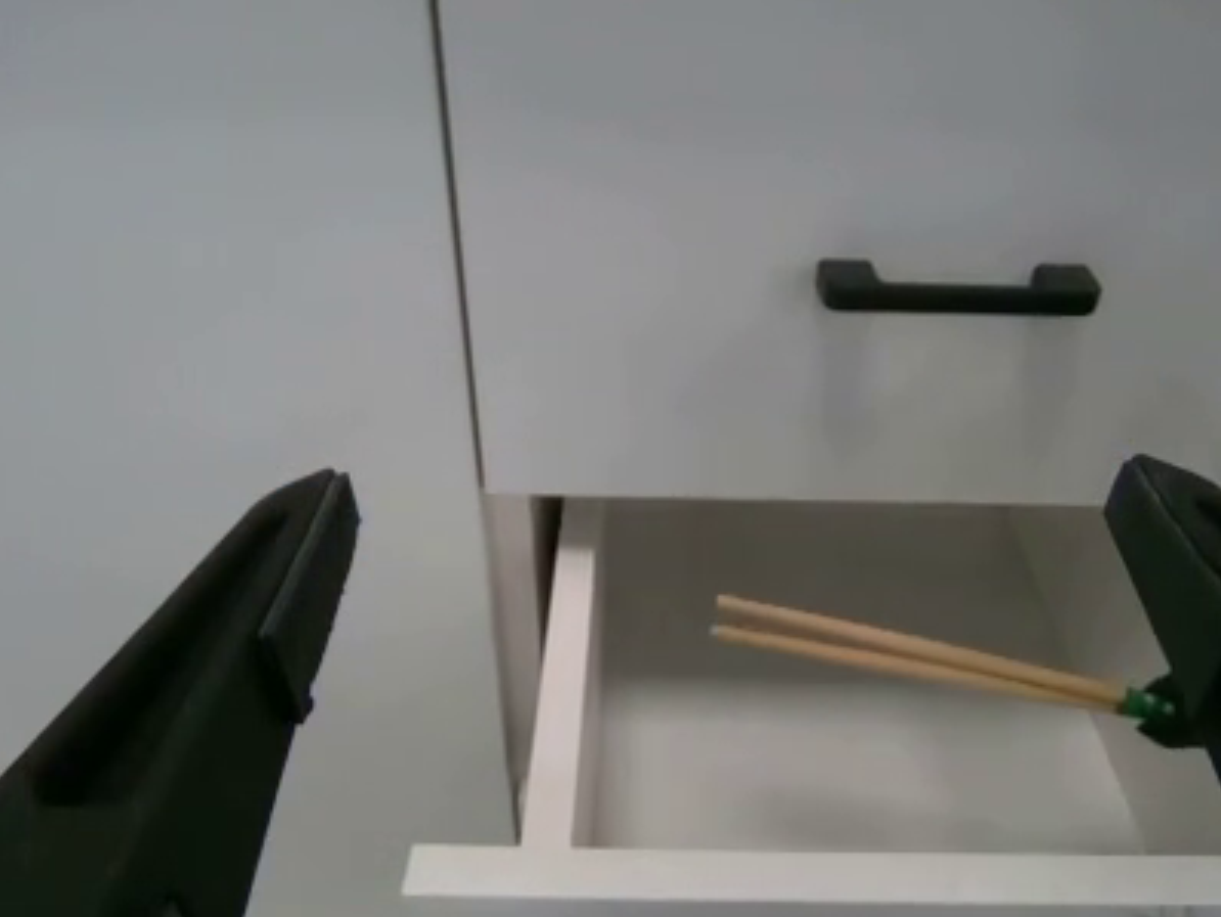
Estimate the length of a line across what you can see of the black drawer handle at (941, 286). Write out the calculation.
Actual span ≈ 10.2 cm
Edges: (817, 284), (1099, 290)
Span in the image = √((1099 − 817)² + (290 − 284)²) = 282 px
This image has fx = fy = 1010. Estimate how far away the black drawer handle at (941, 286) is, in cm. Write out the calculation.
Distance from the camera = focal length × actual span / span in the image = 1010 × 10.2 / 282 = 36.5 cm
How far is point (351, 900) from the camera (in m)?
0.599
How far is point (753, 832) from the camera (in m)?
0.508
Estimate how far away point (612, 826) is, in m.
0.505
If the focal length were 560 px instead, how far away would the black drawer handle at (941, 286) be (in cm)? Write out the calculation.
Distance from the camera = focal length × actual span / span in the image = 560 × 10.2 / 282 = 20.3 cm
